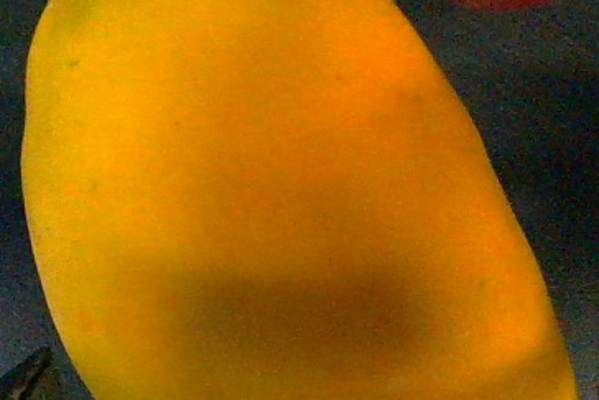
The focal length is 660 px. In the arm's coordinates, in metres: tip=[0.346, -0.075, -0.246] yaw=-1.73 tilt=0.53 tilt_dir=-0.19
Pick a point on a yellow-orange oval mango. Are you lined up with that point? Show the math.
Yellow-orange oval mango: pixel (297, 229)
Spot straight below the gripper: (315, 365)
Offset right in the image ~ -0.005 m
Offset up in the image ~ 0.021 m
Image right, in the arm's axes = (cos(yaw), sin(yaw)) = (cos(-1.73), sin(-1.73)) = (-0.159, -0.987)
Image up, in the arm's axes = (-sin(yaw), cos(yaw)) = (0.987, -0.159)
Move = offset right * image right + offset up * image up = -0.005 * (-0.159, -0.987) + 0.021 * (0.987, -0.159) = (0.022, 0.002) m
Target = tip + move = (0.346, -0.075) + (0.022, 0.002) = (0.368, -0.073) m
Distance to move = sqrt(0.022**2 + 0.002**2) = 0.022 m
Lined up (within 0.02 m)? 0.022 >= 0.02, so no
